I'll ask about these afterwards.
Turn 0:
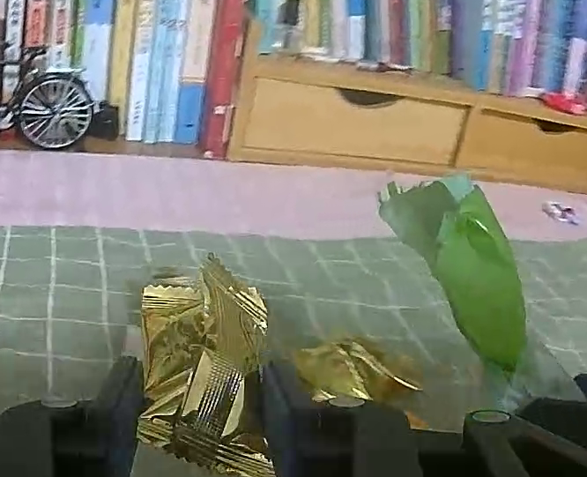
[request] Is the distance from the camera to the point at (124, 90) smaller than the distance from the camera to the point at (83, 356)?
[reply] No
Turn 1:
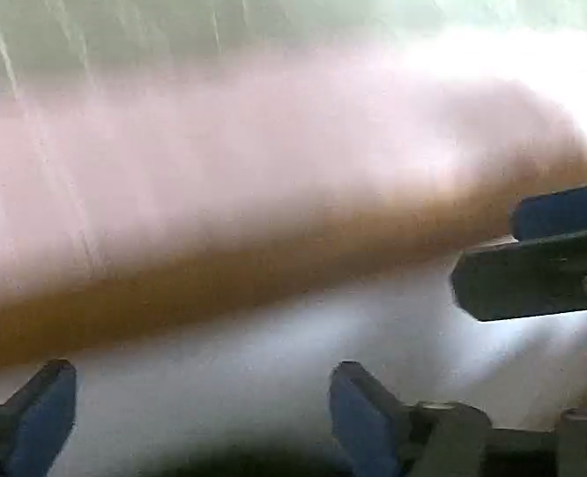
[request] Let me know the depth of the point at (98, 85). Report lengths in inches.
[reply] Close to 8.9in.
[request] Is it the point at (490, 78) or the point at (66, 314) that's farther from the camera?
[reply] The point at (490, 78) is farther.
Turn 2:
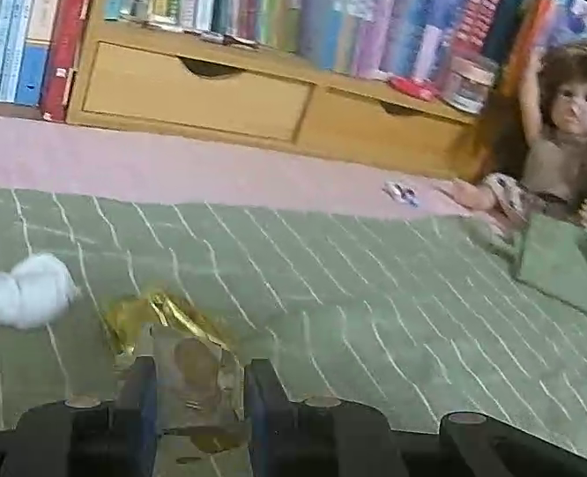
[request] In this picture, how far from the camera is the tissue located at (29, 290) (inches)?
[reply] 11.6in from the camera.
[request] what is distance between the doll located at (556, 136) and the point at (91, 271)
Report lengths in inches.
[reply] 22.3in or so.
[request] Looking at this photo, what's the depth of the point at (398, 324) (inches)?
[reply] About 17.3in.
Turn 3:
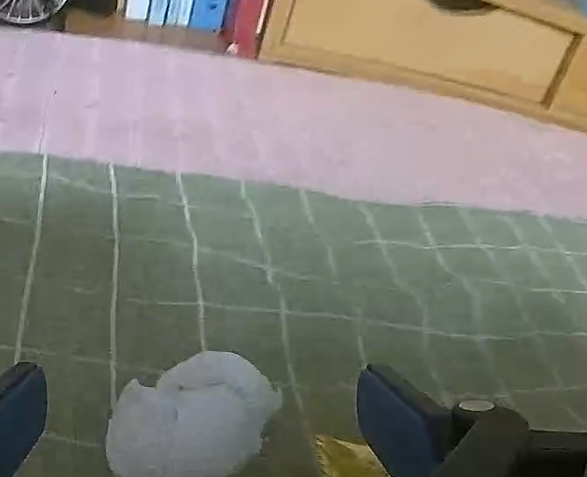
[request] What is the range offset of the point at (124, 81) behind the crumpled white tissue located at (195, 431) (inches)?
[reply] 7.0in.
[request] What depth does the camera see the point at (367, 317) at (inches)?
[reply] Approximately 10.0in.
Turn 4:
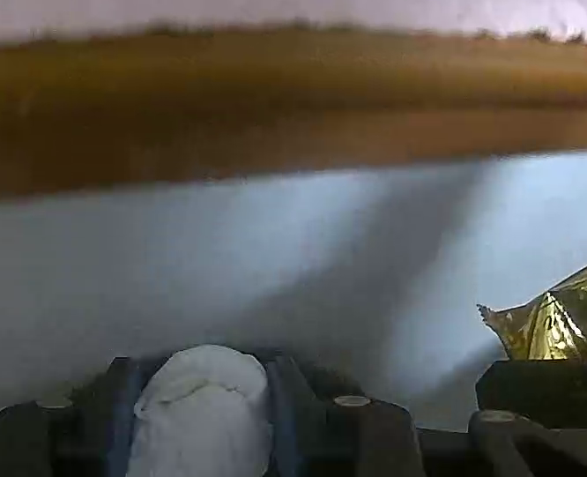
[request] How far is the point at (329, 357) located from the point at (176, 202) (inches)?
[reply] About 8.2in apart.
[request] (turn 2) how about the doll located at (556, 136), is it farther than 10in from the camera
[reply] Yes
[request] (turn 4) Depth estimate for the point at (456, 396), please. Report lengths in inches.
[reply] It's about 24.9in away.
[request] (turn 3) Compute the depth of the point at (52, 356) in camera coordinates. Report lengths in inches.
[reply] The camera is 7.6in from the point at (52, 356).
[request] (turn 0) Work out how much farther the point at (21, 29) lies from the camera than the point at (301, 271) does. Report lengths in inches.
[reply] Just about 2.9in.
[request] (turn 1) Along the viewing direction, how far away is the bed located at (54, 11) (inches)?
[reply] It's about 10.1in away.
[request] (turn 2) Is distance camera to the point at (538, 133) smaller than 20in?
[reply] No
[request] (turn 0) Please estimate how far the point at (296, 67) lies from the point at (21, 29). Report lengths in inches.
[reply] About 9.9in apart.
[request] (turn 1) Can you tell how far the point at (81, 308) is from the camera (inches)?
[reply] I'd say 7.0in.
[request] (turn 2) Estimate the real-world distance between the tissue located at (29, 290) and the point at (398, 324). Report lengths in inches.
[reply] ~9.7in
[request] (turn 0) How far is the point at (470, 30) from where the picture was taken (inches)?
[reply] Somewhere near 26.0in.
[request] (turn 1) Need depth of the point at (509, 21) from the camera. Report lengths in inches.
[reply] Estimated at 15.0in.
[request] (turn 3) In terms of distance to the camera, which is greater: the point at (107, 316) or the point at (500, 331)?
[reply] The point at (500, 331) lies farther out.
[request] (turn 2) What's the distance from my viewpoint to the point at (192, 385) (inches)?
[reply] Approximately 5.5in.
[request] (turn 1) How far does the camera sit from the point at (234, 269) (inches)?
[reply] It's roughly 7.9in from the lens.
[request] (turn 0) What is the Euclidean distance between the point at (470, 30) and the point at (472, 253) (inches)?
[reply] They're about 21.0in apart.
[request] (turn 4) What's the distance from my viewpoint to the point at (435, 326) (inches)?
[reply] Somewhere near 19.1in.
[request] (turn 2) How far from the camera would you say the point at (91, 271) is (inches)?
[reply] Depth: 14.5in.
